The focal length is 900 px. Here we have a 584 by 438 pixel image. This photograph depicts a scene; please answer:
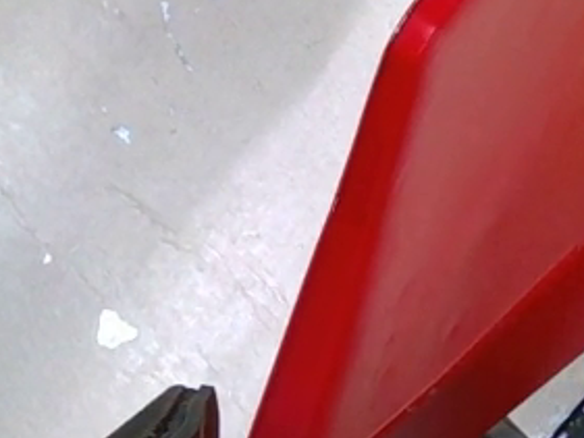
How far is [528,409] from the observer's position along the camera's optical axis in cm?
37.9

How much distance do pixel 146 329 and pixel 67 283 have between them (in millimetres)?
39

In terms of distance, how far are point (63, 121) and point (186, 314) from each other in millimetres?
97

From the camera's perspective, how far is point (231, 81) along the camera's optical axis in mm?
378

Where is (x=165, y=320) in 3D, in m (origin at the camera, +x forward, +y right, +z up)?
(0.394, -0.054, -0.044)

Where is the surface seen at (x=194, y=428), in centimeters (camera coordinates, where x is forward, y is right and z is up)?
(12.1, -1.3, -2.8)

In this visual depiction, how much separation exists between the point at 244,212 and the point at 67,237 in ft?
0.254

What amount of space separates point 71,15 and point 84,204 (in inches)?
3.10

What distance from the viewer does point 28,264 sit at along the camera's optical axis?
398 mm

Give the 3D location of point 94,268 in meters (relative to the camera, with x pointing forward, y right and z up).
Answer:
(0.395, -0.084, -0.022)

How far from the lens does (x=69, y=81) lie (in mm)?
386

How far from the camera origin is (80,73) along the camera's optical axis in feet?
1.264

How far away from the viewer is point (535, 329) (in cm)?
9.4

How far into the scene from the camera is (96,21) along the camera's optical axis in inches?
15.04

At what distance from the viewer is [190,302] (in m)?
0.391

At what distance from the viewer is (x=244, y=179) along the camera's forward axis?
15.04 inches

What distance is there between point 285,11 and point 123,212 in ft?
0.358
